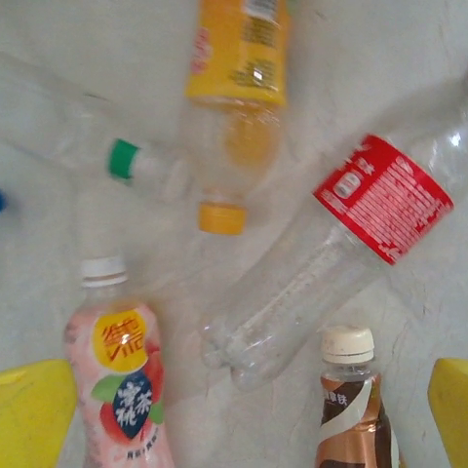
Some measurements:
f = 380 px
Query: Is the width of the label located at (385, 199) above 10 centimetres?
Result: Nope.
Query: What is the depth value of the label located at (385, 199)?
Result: 0.19 metres.
